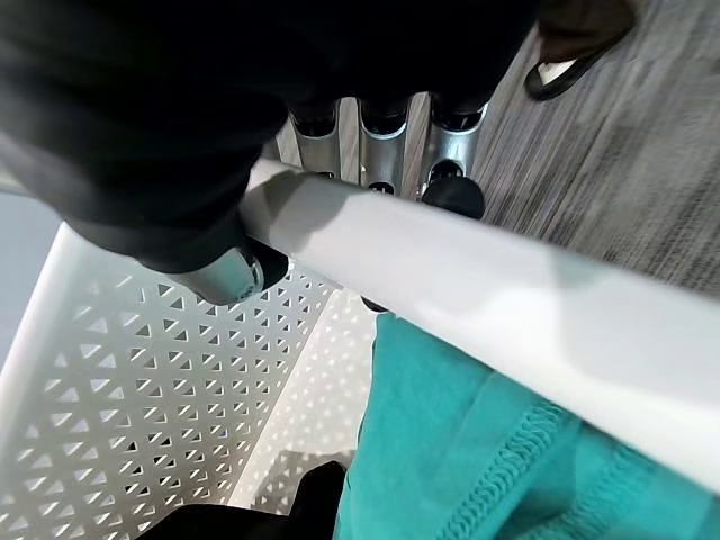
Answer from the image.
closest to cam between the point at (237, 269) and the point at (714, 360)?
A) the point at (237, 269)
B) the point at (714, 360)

B) the point at (714, 360)

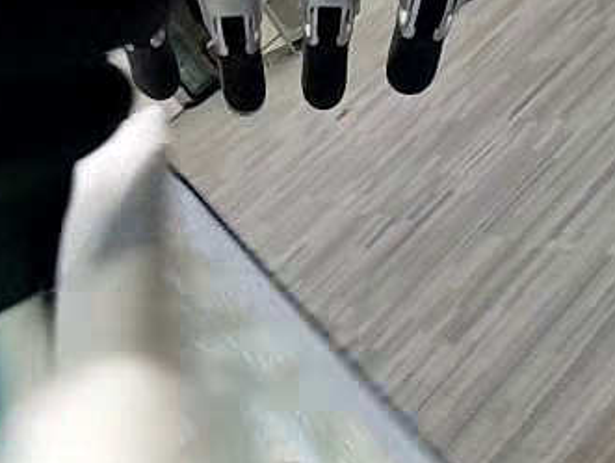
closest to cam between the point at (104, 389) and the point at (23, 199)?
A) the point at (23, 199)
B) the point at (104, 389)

A) the point at (23, 199)

